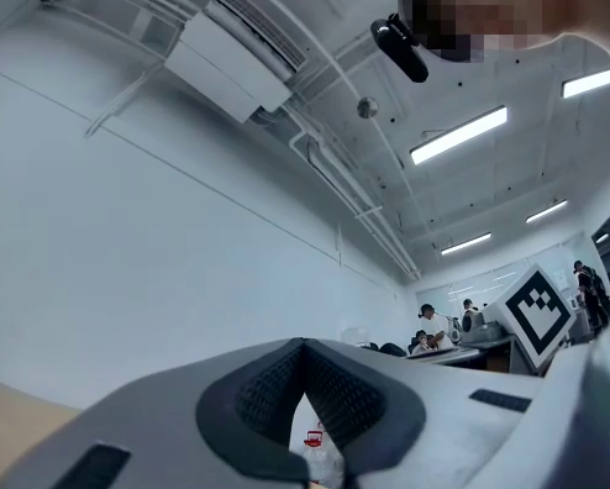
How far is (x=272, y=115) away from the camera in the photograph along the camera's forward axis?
1.496 metres

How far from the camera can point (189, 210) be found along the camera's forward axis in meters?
1.074

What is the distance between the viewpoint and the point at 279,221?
175.7 cm

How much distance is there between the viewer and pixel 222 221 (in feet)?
4.118

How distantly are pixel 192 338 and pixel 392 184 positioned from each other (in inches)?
150.32

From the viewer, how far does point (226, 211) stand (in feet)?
4.289

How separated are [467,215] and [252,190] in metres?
4.969

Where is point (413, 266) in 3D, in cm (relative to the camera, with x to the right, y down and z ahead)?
(264.0, 52.3, 418.0)

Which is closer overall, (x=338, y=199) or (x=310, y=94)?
(x=310, y=94)

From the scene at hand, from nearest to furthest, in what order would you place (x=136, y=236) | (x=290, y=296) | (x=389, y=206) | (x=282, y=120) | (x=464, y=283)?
1. (x=136, y=236)
2. (x=290, y=296)
3. (x=282, y=120)
4. (x=389, y=206)
5. (x=464, y=283)

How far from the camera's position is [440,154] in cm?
260.5

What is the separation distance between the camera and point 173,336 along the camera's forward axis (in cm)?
77.4

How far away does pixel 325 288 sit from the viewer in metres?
1.984

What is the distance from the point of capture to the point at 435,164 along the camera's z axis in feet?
9.222

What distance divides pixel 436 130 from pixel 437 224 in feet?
9.345

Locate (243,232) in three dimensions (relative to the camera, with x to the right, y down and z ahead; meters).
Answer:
(-0.463, -0.090, 1.376)

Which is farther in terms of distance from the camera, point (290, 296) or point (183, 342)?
point (290, 296)

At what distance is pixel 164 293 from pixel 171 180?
70.4 centimetres

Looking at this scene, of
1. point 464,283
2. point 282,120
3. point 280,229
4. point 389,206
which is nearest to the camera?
point 280,229

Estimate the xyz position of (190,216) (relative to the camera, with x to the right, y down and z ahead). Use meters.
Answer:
(-0.721, -0.178, 1.068)

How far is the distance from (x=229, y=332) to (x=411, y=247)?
543.7cm

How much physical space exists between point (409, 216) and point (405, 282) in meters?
2.273

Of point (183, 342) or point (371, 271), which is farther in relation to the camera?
point (371, 271)
